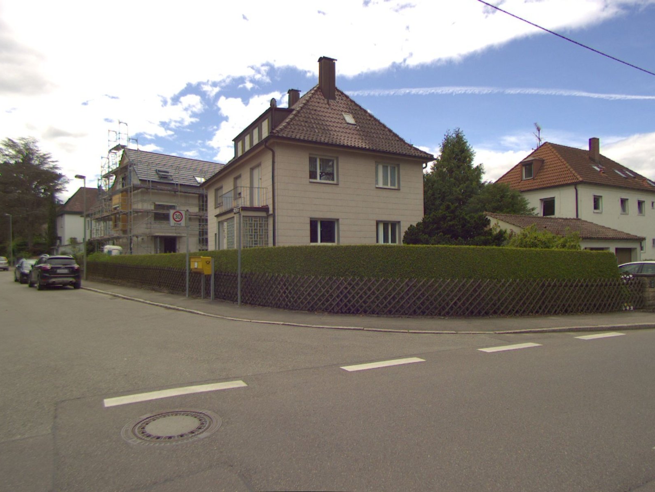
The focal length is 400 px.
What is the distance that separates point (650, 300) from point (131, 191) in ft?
121

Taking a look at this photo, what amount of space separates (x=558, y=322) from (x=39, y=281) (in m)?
21.4

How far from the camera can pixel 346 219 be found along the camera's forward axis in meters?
19.3

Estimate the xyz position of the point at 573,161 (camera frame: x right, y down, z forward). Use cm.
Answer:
(1939, -642, 3306)

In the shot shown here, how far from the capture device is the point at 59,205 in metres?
58.4

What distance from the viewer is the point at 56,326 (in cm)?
884

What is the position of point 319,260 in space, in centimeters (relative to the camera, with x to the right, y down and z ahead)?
(-25, 39, 1132)

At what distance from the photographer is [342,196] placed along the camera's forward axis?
1921 centimetres

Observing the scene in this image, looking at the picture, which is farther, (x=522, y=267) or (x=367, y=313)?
(x=522, y=267)

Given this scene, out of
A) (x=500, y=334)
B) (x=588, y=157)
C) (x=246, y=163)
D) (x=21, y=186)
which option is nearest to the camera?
(x=500, y=334)

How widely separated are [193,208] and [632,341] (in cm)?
3609

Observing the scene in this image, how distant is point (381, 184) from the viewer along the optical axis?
20.7 metres

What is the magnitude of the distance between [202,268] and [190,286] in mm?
2378

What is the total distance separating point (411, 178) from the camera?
70.6ft

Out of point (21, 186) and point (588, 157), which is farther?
point (21, 186)

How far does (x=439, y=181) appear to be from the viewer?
2995 centimetres

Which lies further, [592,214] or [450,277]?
[592,214]

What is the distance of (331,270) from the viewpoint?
11132mm

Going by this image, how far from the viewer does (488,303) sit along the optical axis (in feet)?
36.5

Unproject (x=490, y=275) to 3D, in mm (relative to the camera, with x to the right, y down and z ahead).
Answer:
(4385, 772, 11154)

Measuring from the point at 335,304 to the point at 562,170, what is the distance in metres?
27.1

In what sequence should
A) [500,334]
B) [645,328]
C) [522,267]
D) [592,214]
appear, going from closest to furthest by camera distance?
[500,334]
[645,328]
[522,267]
[592,214]

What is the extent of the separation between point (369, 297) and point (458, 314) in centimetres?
229
